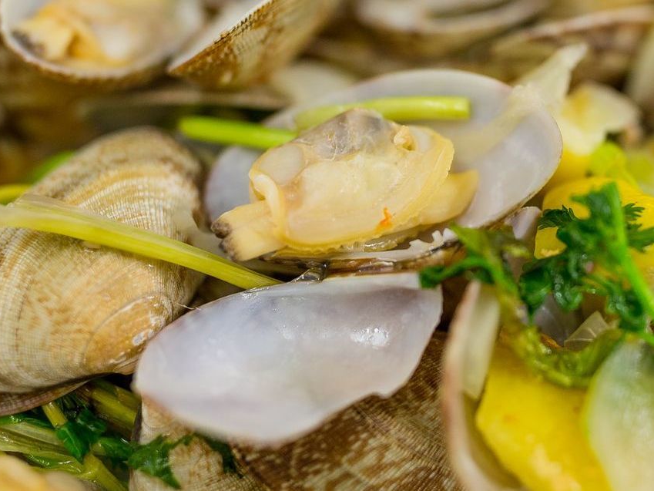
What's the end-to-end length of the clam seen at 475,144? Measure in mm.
44 mm.
